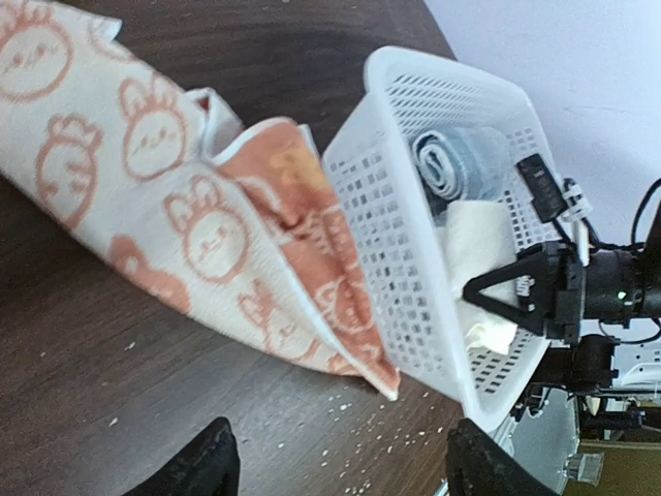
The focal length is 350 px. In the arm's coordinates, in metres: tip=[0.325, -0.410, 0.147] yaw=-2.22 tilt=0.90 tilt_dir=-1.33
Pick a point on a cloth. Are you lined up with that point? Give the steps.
Cloth: pixel (225, 226)
Spot straight below the gripper: (205, 381)
Error right in the picture: about -0.001 m
Error up in the picture: about 0.094 m
Picture right, in the arm's axes = (cos(yaw), sin(yaw)) = (cos(-2.22), sin(-2.22)) = (-0.605, -0.797)
Picture up, in the arm's axes = (-sin(yaw), cos(yaw)) = (0.797, -0.605)
Move = error right * picture right + error up * picture up = -0.001 * (-0.605, -0.797) + 0.094 * (0.797, -0.605) = (0.076, -0.056) m
New position = tip + move = (0.325, -0.410) + (0.076, -0.056) = (0.401, -0.466) m
Length of the move = sqrt(0.076^2 + (-0.056)^2) = 0.094 m
Lined up (within 0.02 m)? 0.094 >= 0.02, so no
